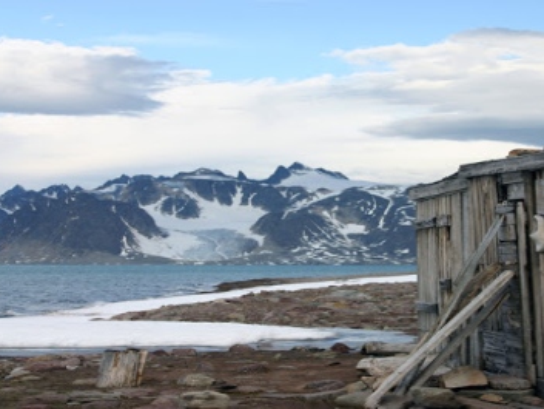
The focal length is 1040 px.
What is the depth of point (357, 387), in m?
14.512
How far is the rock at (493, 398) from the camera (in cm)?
1337.5
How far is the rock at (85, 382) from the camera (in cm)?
1676.6
